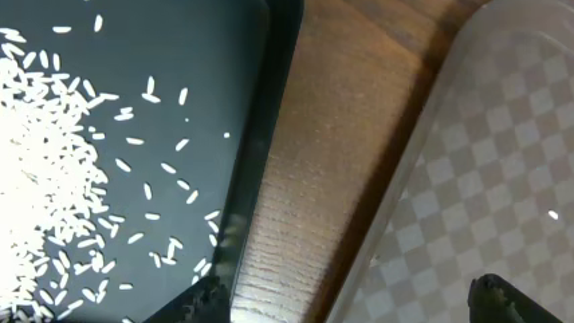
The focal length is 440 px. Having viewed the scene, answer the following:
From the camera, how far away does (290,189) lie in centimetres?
20.2

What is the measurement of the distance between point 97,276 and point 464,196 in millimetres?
169

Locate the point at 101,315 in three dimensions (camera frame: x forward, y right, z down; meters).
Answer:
(0.198, -0.077, 0.065)

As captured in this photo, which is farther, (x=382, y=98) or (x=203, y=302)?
(x=382, y=98)

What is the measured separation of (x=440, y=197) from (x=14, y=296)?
18.8 centimetres

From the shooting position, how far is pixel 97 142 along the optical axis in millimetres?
188

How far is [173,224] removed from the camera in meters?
0.195

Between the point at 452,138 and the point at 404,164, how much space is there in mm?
27

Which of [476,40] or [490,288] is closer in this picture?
[490,288]

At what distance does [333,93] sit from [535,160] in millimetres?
110

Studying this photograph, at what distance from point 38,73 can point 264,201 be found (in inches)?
4.07

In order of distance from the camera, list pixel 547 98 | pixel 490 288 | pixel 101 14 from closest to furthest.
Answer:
pixel 490 288, pixel 101 14, pixel 547 98

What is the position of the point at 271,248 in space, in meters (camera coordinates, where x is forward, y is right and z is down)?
(0.205, -0.006, 0.040)

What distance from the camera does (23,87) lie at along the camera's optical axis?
0.600 ft

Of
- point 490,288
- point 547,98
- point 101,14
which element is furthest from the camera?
point 547,98

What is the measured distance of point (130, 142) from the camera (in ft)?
0.620

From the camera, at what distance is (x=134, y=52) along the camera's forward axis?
0.184m

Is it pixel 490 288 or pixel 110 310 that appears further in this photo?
pixel 110 310

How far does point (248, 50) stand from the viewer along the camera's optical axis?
187mm

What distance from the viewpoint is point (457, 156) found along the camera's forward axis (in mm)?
203

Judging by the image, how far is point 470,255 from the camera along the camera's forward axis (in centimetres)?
21.1

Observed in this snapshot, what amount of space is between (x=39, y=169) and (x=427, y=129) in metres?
0.165

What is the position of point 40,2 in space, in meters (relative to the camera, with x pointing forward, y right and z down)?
(0.178, -0.094, -0.062)
